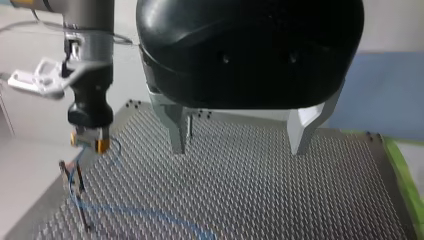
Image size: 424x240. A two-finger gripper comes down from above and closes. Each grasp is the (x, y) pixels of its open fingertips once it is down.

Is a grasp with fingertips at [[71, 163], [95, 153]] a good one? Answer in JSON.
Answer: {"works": false, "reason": "misses"}

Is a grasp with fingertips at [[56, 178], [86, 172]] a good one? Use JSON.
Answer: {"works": true}

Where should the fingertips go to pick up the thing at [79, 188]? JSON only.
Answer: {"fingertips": [[58, 182], [85, 170]]}

